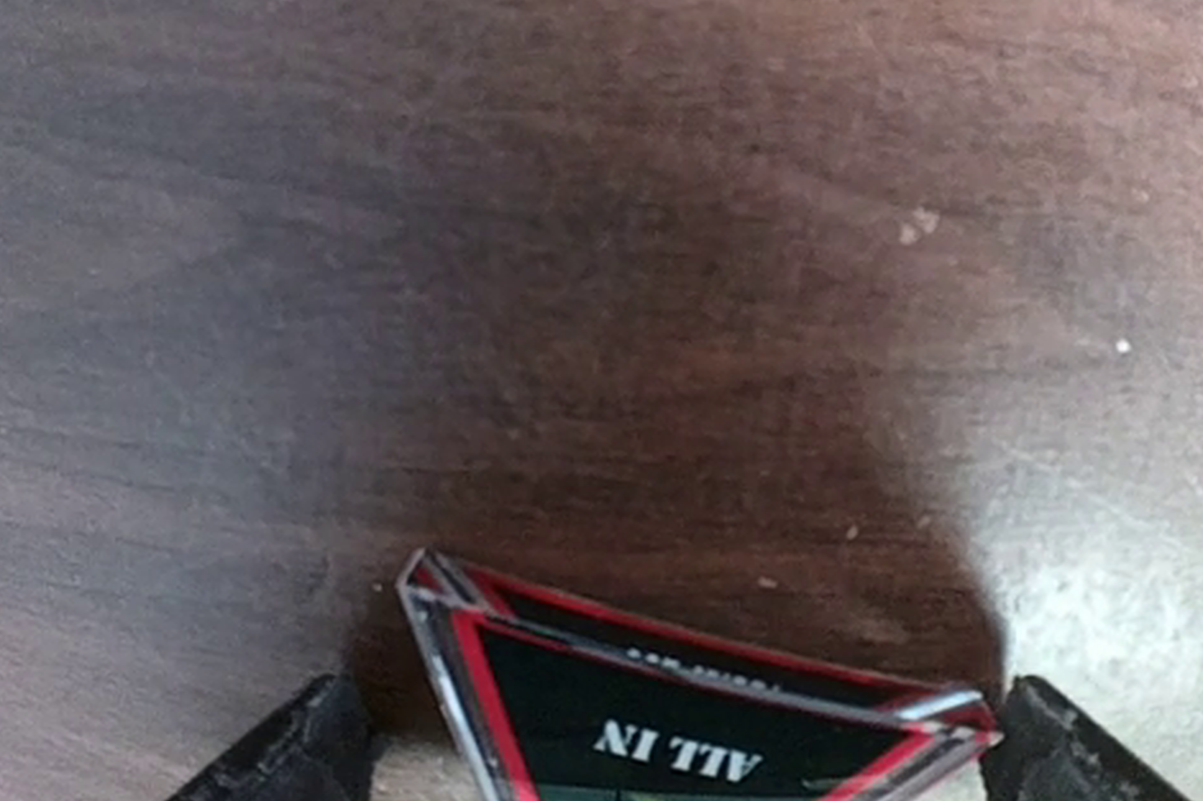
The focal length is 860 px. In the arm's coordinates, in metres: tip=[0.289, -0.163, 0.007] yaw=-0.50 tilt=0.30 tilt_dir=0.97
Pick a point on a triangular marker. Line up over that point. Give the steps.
Triangular marker: at (623, 761)
Where the gripper would land: (678, 733)
Gap right in the picture ~ -0.006 m
Gap up in the picture ~ 0.006 m, after correcting for the viewing angle (in raw pixels, the point is below the landing spot)
Picture right, in the arm's axes = (cos(yaw), sin(yaw)) = (cos(-0.50), sin(-0.50)) = (0.878, -0.479)
Picture up, in the arm's axes = (-sin(yaw), cos(yaw)) = (0.479, 0.878)
Move = gap right * picture right + gap up * picture up = -0.006 * (0.878, -0.479) + 0.006 * (0.479, 0.878) = (-0.002, 0.008) m
New position = tip + move = (0.289, -0.163) + (-0.002, 0.008) = (0.287, -0.155) m
Length of the move = sqrt((-0.002)**2 + 0.008**2) = 0.008 m
Already lined up (within 0.02 m)? 0.008 < 0.02, so yes
